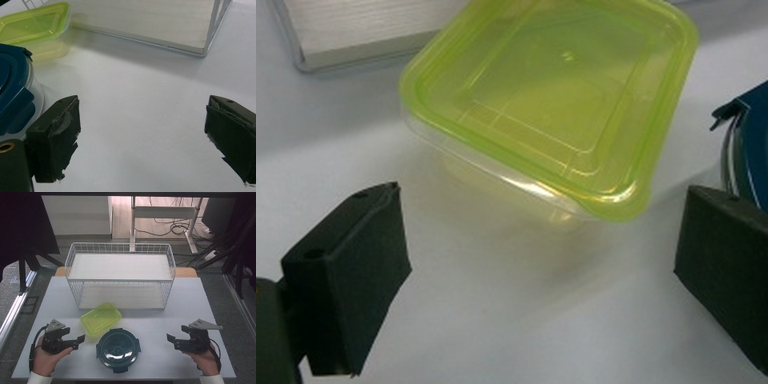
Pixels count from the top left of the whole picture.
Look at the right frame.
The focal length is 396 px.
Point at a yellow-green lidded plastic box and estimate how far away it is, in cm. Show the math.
Pixel: (552, 101)
Edge pixels: (428, 47), (668, 123)
Size in the image = √((668 − 428)² + (123 − 47)²) = 252 px
Physical size ≈ 11.2 cm
Distance from the camera = focal length × physical size / size in the image = 396 × 11.2 / 252 = 17.6 cm
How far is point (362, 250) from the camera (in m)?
0.08
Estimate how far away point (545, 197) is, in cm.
15.2
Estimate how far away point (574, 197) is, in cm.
14.9
